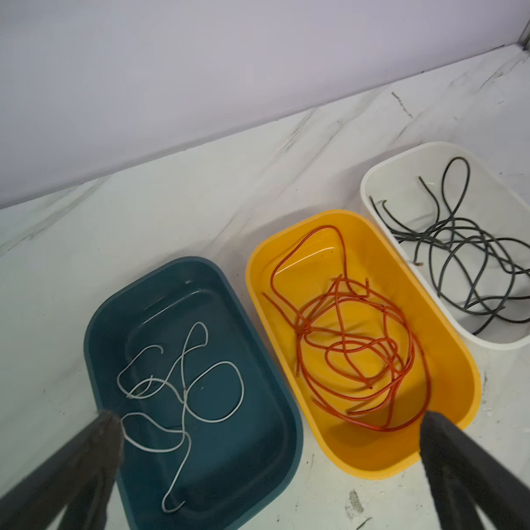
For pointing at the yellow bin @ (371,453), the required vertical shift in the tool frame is down.
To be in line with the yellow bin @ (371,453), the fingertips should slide 3.8 in to the right.
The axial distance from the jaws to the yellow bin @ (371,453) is 4.5 in.
